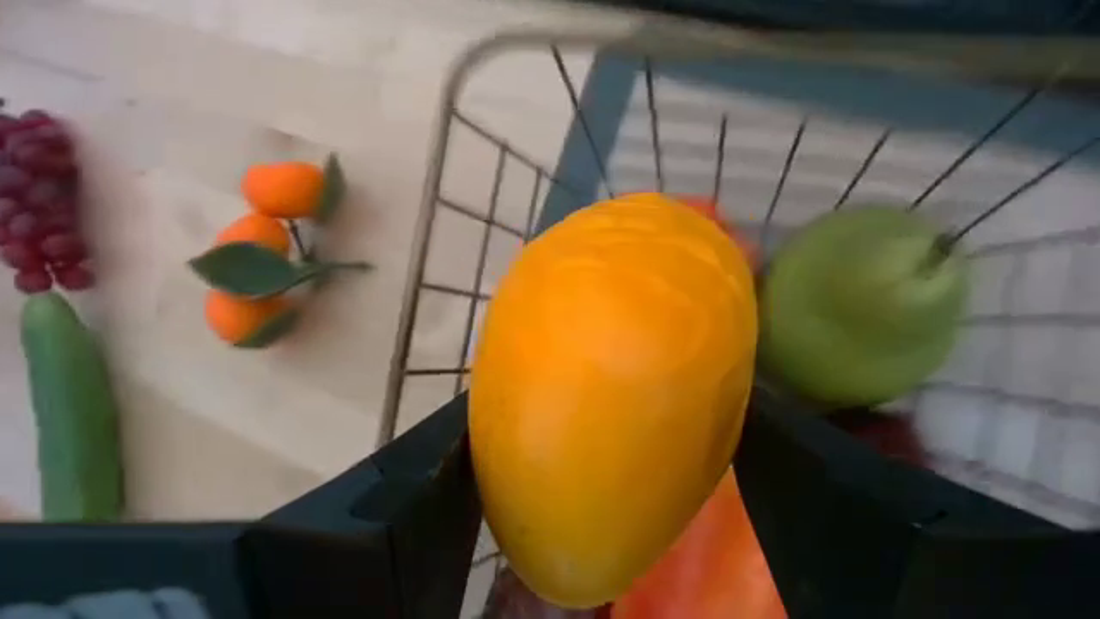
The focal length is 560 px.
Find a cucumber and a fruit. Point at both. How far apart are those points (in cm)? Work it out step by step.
Cucumber: pixel (66, 368), depth ≈ 34.6 cm
Fruit: pixel (612, 377), depth ≈ 7.3 cm
Offset in the image plane ≈ 31.6 cm
Depth offset = 34.6 − 7.3 = 27.3 cm
Straight-line distance = √(offset in the image plane² + depth offset²) = √(31.6² + 27.3²) = 41.8 cm
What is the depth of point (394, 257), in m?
0.317
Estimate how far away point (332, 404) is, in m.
0.323
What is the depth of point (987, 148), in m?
0.235
